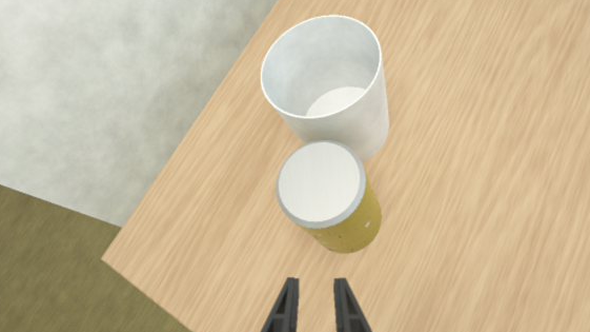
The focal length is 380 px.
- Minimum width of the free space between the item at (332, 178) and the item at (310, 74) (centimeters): 1.5
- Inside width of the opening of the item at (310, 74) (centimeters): 10.8
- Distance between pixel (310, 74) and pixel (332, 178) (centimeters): 16.5
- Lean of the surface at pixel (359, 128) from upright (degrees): 3
